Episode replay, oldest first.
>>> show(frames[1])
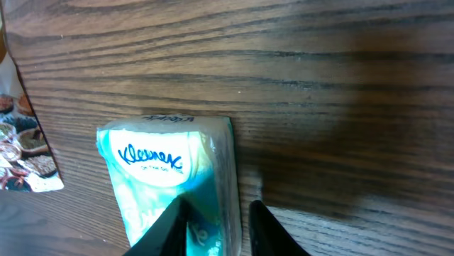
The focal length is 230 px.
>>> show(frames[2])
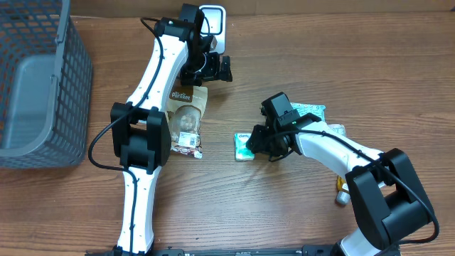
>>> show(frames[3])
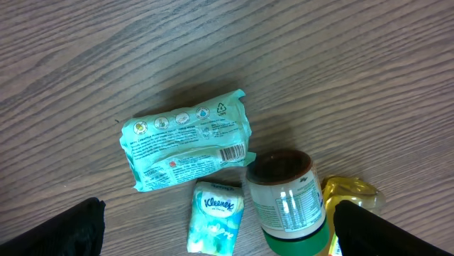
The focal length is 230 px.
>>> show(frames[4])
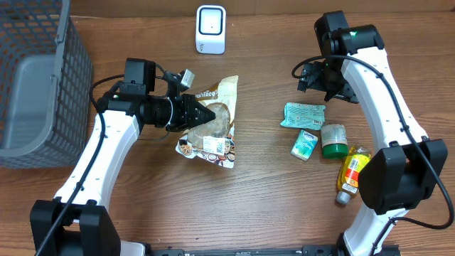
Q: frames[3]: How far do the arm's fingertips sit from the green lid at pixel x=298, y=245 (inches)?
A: Looks like 5.9 inches.
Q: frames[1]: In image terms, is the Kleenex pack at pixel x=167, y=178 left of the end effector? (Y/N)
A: Y
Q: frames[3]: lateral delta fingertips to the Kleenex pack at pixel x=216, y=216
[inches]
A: Around 0.4 inches left.
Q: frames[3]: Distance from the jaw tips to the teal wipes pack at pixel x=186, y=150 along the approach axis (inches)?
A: It's 4.6 inches.
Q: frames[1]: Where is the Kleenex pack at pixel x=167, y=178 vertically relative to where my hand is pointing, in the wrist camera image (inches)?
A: Approximately 0.6 inches up.
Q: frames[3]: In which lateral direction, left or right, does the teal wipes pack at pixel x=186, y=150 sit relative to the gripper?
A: It's left for the teal wipes pack at pixel x=186, y=150.
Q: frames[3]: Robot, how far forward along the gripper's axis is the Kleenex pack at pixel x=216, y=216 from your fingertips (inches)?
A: 4.1 inches ahead.
